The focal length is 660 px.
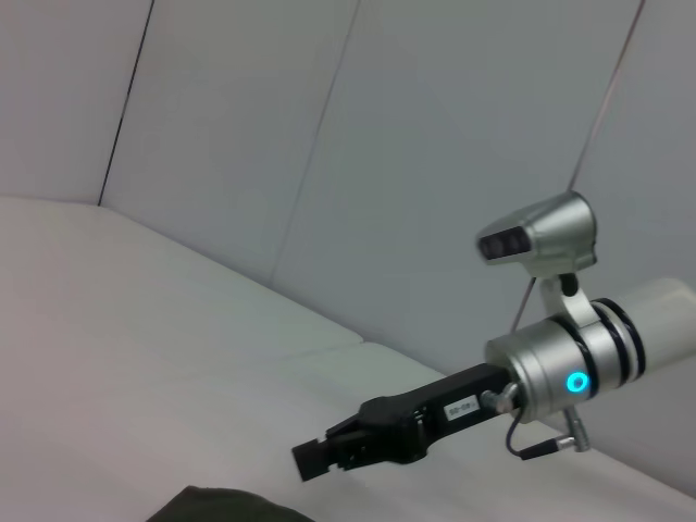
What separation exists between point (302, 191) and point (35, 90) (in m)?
0.432

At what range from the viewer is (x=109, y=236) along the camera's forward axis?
102.5 cm

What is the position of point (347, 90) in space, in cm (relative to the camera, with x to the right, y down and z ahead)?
(1.0, -26.2, 99.1)

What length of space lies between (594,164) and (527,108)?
0.373ft

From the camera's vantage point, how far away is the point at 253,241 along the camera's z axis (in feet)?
3.520

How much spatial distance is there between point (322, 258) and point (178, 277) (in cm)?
21.7

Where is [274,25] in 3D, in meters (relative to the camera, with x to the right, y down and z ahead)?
(-0.104, -0.377, 1.043)

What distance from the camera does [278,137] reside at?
3.438 ft

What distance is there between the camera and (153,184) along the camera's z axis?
1.164m

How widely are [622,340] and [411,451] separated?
0.533 feet

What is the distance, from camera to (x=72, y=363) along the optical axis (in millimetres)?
565

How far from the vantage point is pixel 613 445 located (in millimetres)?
817

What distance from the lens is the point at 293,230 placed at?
1.039 meters

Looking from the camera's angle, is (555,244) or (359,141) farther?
(359,141)

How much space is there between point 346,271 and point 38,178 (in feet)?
1.727

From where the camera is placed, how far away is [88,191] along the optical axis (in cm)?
118.0

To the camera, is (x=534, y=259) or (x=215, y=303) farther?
(x=215, y=303)

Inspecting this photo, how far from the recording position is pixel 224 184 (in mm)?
1097

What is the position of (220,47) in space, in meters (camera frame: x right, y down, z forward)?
(-0.197, -0.358, 1.089)

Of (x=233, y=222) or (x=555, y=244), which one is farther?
(x=233, y=222)

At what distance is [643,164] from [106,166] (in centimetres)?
87.5

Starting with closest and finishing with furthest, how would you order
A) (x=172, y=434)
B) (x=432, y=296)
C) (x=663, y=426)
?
(x=172, y=434), (x=663, y=426), (x=432, y=296)

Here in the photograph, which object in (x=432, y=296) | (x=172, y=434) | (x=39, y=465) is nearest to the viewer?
(x=39, y=465)
